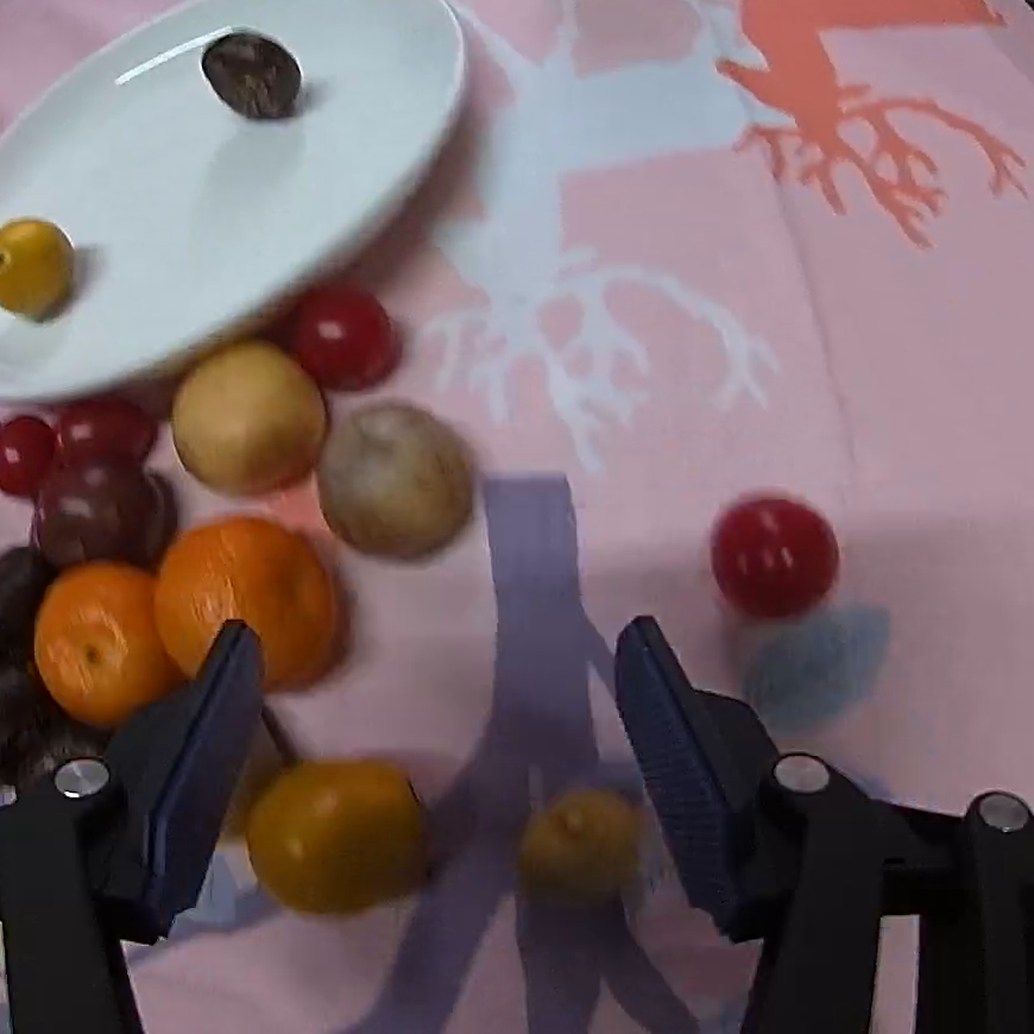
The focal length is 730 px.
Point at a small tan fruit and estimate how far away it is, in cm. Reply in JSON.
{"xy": [251, 415], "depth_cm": 19.6}
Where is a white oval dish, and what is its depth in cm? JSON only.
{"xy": [191, 210], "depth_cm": 27.5}
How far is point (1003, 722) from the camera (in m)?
0.134
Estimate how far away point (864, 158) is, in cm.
20.7
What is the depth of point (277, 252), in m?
0.249
